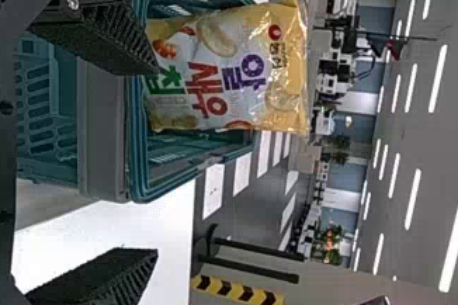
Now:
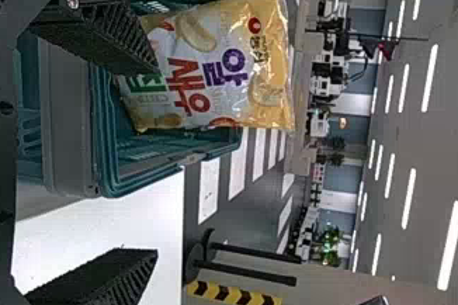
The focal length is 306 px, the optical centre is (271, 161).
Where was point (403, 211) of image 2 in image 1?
[407, 212]
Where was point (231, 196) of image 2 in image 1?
[235, 192]
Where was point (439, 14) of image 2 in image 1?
[449, 14]
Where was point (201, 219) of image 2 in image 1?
[206, 215]
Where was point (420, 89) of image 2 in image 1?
[428, 89]
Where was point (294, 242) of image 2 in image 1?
[296, 239]
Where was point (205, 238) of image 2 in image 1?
[209, 233]
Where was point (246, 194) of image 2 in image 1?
[250, 191]
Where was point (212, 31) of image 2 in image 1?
[233, 37]
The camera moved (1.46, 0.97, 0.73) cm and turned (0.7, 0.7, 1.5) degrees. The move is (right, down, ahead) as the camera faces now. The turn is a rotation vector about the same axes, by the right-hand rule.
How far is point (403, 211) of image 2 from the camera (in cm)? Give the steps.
Match in image 1: (407, 212)
Lens distortion: small
Corrected for the turn = (407, 212) rotated by (-0.7, -0.7, -1.5) degrees = (404, 212)
Disparity in x = 404 - 403 = 1 px, too small to triangulate
Depth ≈ 638.4 cm
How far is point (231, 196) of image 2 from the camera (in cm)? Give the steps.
Match in image 1: (235, 192)
Lens distortion: small
Corrected for the turn = (235, 192) rotated by (-0.7, -0.7, -1.5) degrees = (232, 197)
Disparity in x = 232 - 231 = 1 px, too small to triangulate
Depth ≈ 338.3 cm
